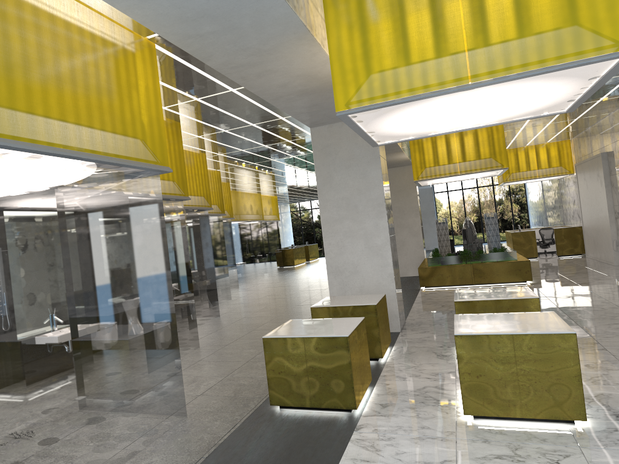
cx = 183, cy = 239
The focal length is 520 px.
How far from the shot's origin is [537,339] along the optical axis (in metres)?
6.26

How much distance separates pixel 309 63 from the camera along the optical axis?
8.27m

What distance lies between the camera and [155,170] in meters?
7.86

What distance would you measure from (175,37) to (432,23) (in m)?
3.11

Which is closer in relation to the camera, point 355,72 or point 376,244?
point 355,72

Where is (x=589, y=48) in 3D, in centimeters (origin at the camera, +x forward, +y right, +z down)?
(544, 429, -202)

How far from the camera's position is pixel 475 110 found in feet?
24.4

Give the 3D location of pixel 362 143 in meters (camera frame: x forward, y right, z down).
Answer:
(12.86, 4.47, -2.40)

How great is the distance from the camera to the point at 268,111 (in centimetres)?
1337

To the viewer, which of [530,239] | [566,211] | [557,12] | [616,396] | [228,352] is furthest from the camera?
[566,211]

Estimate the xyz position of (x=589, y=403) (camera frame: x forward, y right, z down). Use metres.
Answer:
(6.84, 5.37, 2.18)

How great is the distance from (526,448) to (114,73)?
22.2 ft

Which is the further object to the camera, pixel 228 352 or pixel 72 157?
pixel 228 352

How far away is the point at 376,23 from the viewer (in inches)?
252

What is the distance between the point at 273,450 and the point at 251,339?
7342mm

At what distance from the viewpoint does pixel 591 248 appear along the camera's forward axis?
23961 mm

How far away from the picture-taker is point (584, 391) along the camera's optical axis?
731 centimetres

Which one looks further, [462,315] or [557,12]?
[462,315]

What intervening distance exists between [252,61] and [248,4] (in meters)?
1.94

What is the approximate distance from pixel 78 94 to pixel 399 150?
16.1 metres

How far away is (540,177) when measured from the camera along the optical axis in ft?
87.6

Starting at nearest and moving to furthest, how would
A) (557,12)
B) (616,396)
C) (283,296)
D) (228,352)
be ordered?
1. (557,12)
2. (616,396)
3. (228,352)
4. (283,296)

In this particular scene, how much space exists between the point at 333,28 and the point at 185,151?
10.7m
